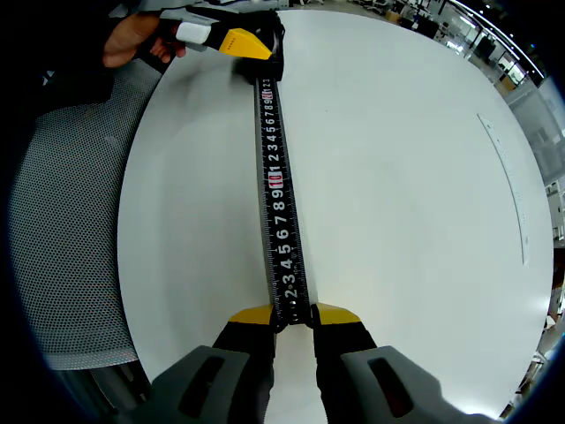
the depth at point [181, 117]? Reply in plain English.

Point [181, 117] sits about 16.8 centimeters away.

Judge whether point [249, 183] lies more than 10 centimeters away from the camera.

Yes

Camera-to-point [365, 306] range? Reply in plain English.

The depth is 12.3 centimeters.

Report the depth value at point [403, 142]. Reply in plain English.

15.5 centimeters or so.

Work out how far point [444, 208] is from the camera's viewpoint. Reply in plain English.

Roughly 13.9 centimeters.

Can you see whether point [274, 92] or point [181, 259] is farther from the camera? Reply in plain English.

Point [274, 92].

